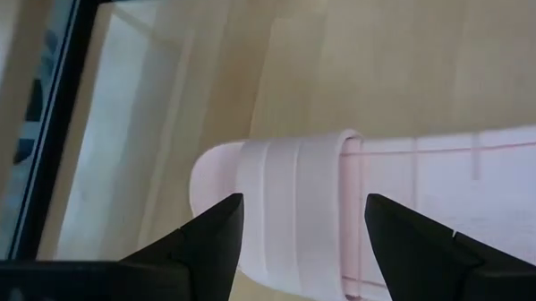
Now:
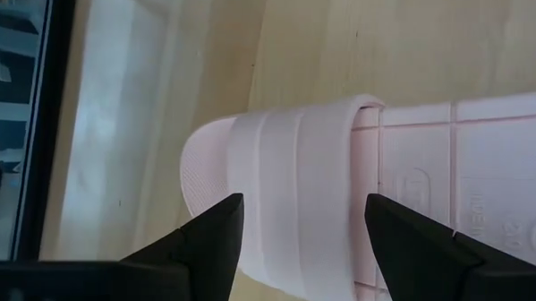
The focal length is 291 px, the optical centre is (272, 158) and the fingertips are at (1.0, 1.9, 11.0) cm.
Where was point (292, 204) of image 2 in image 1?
[291, 215]
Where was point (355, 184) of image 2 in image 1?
[343, 198]
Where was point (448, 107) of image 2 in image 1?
[411, 140]
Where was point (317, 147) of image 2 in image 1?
[313, 168]
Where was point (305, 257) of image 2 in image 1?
[301, 256]
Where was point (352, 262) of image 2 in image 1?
[340, 260]
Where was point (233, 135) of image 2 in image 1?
[243, 157]
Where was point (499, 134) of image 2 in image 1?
[446, 162]
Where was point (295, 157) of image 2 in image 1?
[296, 175]
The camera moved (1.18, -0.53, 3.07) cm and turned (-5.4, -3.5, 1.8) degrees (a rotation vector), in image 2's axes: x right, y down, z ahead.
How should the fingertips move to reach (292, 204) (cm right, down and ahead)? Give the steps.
Same point in image 1: (291, 215)
Lens distortion: small
Without the rotation = (291, 215) rotated by (5.4, 3.5, -1.8) degrees = (310, 186)
Disparity in x = 310 − 292 = 18 px
Pixels from centre = 310 − 272 = 38 px
Depth = (focal length × move right − pixels from centre × move ahead) / disparity = (291 × 1.18 − 38 × 3.07) / 18 = (343.38 − 116.66) / 18 = 226.72 / 18 = 12.6 cm
Right of the camera = (x − centre x) × depth / focal length = (292 − 272) × 12.6 / 291 = 0.9 cm
Down from the camera = (y − centre y) × depth / focal length = (204 − 158) × 12.6 / 291 = 2.0 cm
Offset = (right, down, depth) − fingertips = (0.9, 2.0, 12.6) − (1.0, 1.9, 11.0) = (-0.1, 0.1, 1.6) cm
If I closed now, would that point be between the fingertips? no
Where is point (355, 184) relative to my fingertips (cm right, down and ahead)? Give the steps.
Same point in image 1: (343, 198)
Lens distortion: small
Without the rotation = (343, 198) rotated by (5.4, 3.5, -1.8) degrees = (362, 168)
Disparity in y = 168 − 184 = -16 px
Pixels from centre = 168 − 158 = 10 px
Depth = (focal length × move down − pixels from centre × move ahead) / disparity = (291 × (-0.53) − 10 × 3.07) / (-16) = (-154.23 − 30.7) / (-16) = -184.93 / (-16) = 11.6 cm
Right of the camera = (x − centre x) × depth / focal length = (355 − 272) × 11.6 / 291 = 3.3 cm
Down from the camera = (y − centre y) × depth / focal length = (184 − 158) × 11.6 / 291 = 1.0 cm
Offset = (right, down, depth) − fingertips = (3.3, 1.0, 11.6) − (1.0, 1.9, 11.0) = (2.3, -0.9, 0.6) cm
If I closed now, would that point be between the fingertips? maybe
